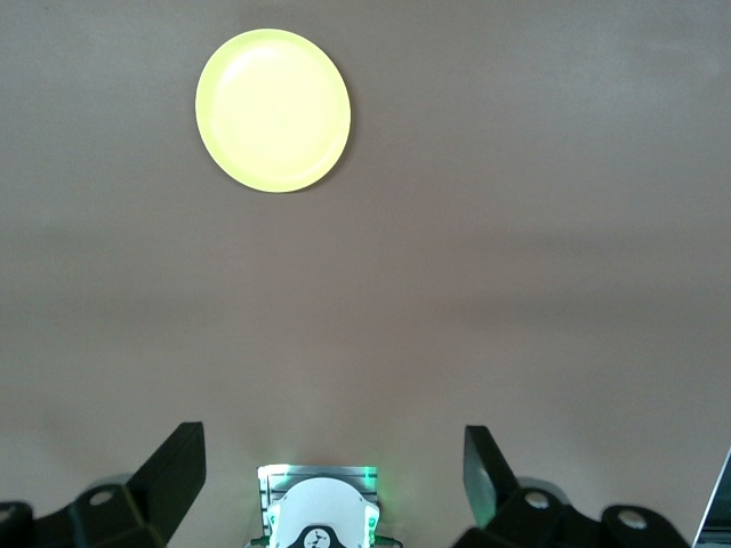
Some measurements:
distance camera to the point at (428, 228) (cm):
59.3
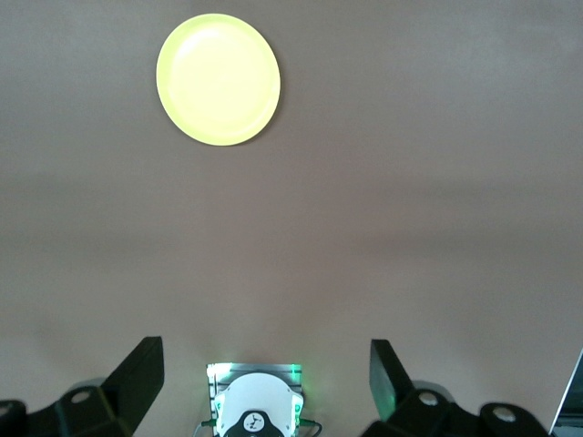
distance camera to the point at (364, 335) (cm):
70.4
